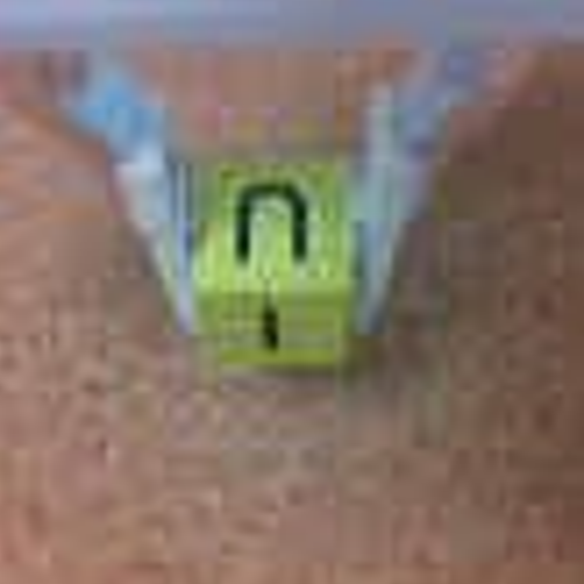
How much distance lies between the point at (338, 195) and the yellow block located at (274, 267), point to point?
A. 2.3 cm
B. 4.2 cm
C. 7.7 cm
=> A
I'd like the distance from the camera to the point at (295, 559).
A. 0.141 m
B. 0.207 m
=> B
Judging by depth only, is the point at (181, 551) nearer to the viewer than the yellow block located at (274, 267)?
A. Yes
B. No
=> B
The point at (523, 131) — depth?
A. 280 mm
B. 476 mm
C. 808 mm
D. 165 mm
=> A
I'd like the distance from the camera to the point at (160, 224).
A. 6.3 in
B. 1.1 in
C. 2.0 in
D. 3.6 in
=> A
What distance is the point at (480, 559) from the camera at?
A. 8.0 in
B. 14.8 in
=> A
